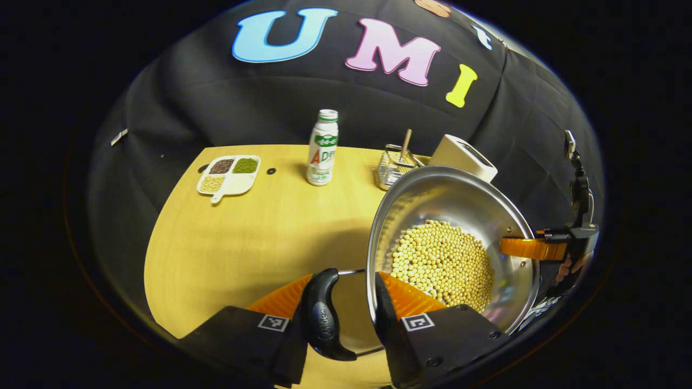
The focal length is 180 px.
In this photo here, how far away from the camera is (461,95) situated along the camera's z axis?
1.940 feet

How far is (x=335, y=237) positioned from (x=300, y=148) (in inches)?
14.46

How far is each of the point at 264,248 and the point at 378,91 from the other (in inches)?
26.89

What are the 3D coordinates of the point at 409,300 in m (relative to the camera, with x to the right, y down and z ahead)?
(0.038, 0.071, 0.083)

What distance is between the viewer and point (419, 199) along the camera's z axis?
0.197m

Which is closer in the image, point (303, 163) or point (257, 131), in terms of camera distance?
point (303, 163)

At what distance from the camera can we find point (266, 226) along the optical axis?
0.312m

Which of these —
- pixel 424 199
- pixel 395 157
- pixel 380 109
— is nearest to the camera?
pixel 424 199

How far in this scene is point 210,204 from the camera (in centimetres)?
30.6

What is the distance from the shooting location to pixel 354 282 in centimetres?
26.4

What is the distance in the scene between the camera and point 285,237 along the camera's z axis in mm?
304

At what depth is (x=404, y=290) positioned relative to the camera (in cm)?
9.6

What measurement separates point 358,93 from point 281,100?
0.917 ft

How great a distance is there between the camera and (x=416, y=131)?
2.381 ft

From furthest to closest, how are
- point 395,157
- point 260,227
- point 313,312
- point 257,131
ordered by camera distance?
point 257,131 > point 395,157 > point 260,227 > point 313,312

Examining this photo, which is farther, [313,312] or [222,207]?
[222,207]

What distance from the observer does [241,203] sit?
0.333 meters

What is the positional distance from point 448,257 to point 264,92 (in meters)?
0.686

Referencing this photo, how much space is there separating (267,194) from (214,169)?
0.620 ft

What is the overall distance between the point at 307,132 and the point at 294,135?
0.171 feet

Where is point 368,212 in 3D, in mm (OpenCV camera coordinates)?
(51, 36, 393)

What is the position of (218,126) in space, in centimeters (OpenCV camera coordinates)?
(-45.9, -29.4, 44.4)

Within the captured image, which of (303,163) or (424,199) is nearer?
(424,199)
